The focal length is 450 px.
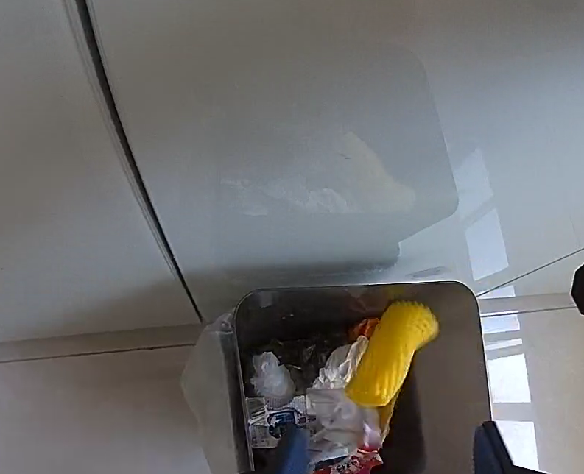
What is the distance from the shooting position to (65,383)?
57.4 centimetres

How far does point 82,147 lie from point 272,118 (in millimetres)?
77

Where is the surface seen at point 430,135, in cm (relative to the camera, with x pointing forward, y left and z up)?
(18.6, -5.7, 4.5)

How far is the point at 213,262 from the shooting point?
0.34 m

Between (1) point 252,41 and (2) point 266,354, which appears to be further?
(2) point 266,354

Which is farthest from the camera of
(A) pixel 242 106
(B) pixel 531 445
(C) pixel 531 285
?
(B) pixel 531 445

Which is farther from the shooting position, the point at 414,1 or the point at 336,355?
the point at 336,355

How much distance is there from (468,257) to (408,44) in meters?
0.30

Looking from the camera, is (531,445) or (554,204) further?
(531,445)

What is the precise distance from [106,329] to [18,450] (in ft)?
0.82

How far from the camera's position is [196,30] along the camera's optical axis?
11.9cm

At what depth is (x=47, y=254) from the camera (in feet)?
0.89

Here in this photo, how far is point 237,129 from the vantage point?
0.17 m

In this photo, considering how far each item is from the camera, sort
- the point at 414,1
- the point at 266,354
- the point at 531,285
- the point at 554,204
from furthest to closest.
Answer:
1. the point at 531,285
2. the point at 266,354
3. the point at 554,204
4. the point at 414,1

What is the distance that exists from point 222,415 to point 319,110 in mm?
309

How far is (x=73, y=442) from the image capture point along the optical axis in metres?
0.55

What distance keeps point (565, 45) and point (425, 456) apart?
383 millimetres

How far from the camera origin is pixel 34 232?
23.3 centimetres

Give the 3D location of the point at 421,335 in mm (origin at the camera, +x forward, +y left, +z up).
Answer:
(350, -105, -79)

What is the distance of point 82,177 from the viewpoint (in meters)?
0.19

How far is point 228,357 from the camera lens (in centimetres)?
39.4

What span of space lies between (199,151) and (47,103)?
6.9cm

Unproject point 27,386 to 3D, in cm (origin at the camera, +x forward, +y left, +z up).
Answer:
(56.6, 40.5, -19.2)
